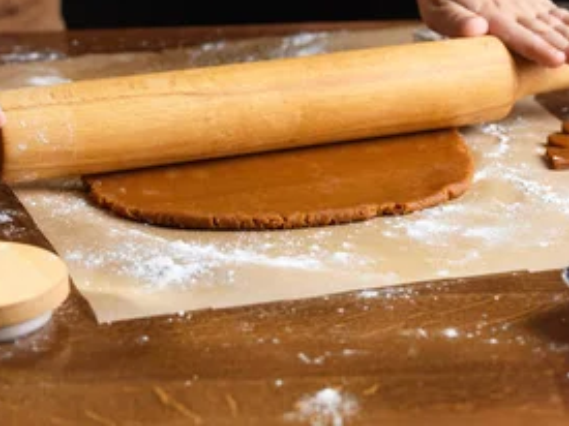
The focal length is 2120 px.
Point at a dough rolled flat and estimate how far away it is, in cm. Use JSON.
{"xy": [292, 185], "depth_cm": 105.8}
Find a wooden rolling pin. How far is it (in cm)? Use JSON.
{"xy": [251, 110], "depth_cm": 107.9}
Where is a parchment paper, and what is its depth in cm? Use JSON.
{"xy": [319, 257], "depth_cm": 97.7}
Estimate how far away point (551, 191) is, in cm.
106.0
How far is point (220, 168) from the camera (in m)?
1.079
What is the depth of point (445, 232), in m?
1.006
